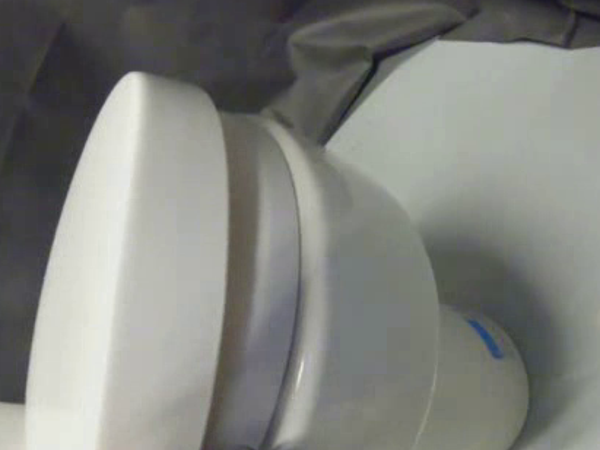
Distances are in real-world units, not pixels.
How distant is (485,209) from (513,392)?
0.307m

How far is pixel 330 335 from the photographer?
168 millimetres

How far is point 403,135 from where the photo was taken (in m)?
0.822

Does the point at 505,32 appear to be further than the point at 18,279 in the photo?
No

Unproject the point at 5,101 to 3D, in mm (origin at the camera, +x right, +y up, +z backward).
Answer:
(-536, 303, -735)

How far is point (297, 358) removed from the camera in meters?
0.160

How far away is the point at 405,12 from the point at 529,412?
77.8 centimetres

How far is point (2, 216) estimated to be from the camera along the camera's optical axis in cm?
80.6

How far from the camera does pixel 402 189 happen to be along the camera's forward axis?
2.477 ft

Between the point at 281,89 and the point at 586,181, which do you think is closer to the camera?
the point at 586,181

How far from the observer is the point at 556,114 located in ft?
1.990

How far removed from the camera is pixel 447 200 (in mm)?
676

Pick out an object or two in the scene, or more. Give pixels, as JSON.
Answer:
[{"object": "closed toilet lid", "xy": [123, 303]}]

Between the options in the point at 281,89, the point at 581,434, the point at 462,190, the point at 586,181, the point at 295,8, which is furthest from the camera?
the point at 281,89

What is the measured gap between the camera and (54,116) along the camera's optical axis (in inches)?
31.66

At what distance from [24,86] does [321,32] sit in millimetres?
573

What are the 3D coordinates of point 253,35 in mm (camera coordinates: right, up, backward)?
(-83, 448, -880)

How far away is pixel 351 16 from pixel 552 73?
1.261 ft
